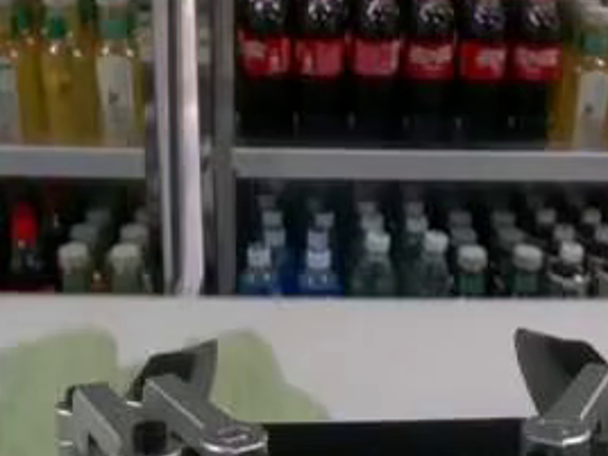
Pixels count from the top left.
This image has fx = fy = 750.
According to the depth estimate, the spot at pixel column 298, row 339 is 42.9 cm from the camera.
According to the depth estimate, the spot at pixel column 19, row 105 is 97.4 cm from the camera.
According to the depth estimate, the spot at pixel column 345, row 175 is 98.6 cm from the camera.
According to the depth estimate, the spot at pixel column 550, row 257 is 107.4 cm from the camera.
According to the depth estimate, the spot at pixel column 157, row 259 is 102.4 cm from the camera.
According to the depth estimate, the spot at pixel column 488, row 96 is 97.8 cm from the camera.
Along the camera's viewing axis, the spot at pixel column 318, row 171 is 98.1 cm out.
